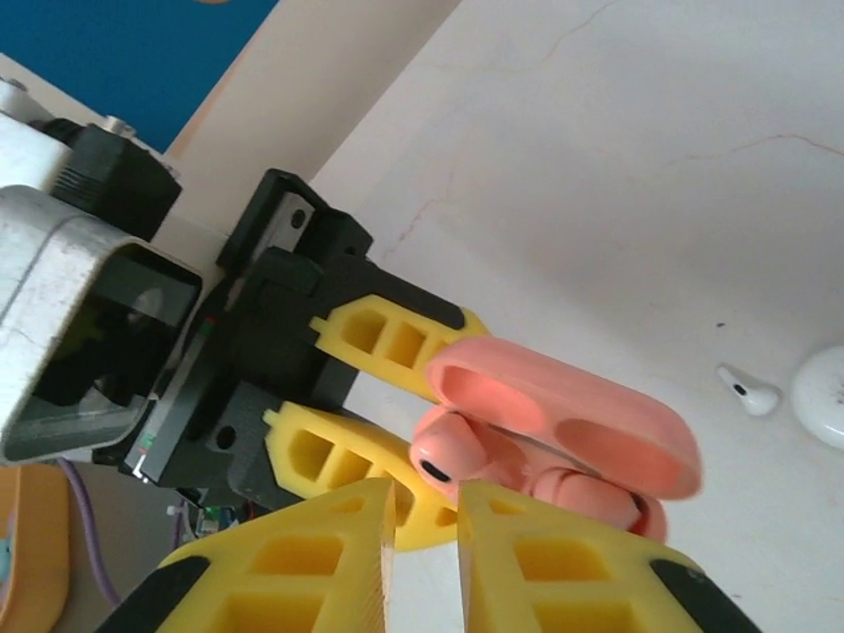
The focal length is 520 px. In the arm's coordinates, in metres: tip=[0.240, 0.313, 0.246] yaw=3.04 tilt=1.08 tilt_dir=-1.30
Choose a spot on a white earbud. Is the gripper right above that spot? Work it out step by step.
White earbud: at (748, 391)
Where the gripper would land: (681, 560)
Offset right in the picture ≈ 0.050 m
Offset up in the picture ≈ 0.078 m
Picture right, in the arm's axes = (cos(yaw), sin(yaw)) = (cos(3.04), sin(3.04)) = (-0.995, 0.101)
Picture up, in the arm's axes = (-sin(yaw), cos(yaw)) = (-0.101, -0.995)
Move = offset right × picture right + offset up × picture up = 0.050 × (-0.995, 0.101) + 0.078 × (-0.101, -0.995) = (-0.058, -0.073) m
New position = tip + move = (0.240, 0.313) + (-0.058, -0.073) = (0.182, 0.240) m
Distance to move = √((-0.058)² + (-0.073)²) = 0.093 m
Lined up (within 0.02 m)? 0.093 ≥ 0.02, so no
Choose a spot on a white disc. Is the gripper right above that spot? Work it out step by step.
White disc: at (824, 394)
Where the gripper would land: (681, 560)
Offset right in the picture ≈ 0.080 m
Offset up in the picture ≈ 0.067 m
Picture right, in the arm's axes = (cos(yaw), sin(yaw)) = (cos(3.04), sin(3.04)) = (-0.995, 0.101)
Picture up, in the arm's axes = (-sin(yaw), cos(yaw)) = (-0.101, -0.995)
Move = offset right × picture right + offset up × picture up = 0.080 × (-0.995, 0.101) + 0.067 × (-0.101, -0.995) = (-0.086, -0.059) m
New position = tip + move = (0.240, 0.313) + (-0.086, -0.059) = (0.154, 0.254) m
Distance to move = √((-0.086)² + (-0.059)²) = 0.104 m
Lined up (within 0.02 m)? 0.104 ≥ 0.02, so no
